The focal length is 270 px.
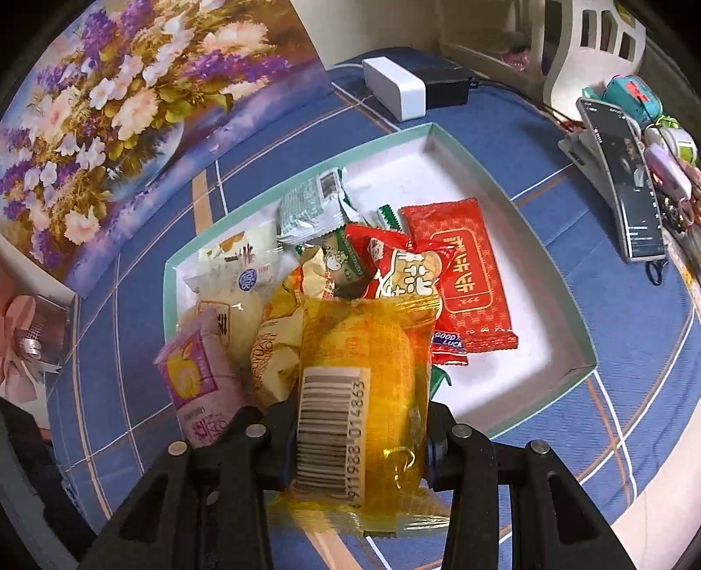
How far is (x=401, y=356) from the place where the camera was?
90 millimetres

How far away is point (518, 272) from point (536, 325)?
4.1 cm

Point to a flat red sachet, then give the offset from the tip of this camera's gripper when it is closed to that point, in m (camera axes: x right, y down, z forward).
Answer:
(460, 272), offset (0.069, -0.060, 0.038)

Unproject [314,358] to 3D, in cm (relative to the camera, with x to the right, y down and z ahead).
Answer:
(-1.4, 1.7, 9.3)

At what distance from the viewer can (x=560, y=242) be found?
0.167 meters

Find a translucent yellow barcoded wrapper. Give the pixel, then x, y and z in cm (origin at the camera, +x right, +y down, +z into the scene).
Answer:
(364, 395), at (0.3, 2.7, 8.1)

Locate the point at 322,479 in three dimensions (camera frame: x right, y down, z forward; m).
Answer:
(-0.010, 0.054, 0.072)

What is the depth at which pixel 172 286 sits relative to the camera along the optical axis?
22.4 cm

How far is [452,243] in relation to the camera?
175mm

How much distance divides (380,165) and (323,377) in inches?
8.15

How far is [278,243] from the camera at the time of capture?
8.22 inches

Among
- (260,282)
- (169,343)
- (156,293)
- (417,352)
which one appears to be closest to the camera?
(417,352)

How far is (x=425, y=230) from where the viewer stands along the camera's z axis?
0.605 ft

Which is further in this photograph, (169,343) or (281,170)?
(281,170)

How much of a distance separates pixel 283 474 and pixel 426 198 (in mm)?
210

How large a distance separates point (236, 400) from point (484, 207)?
0.716 feet

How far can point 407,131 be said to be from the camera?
0.638 ft

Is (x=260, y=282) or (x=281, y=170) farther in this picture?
(x=281, y=170)

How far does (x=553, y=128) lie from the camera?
19.6 centimetres
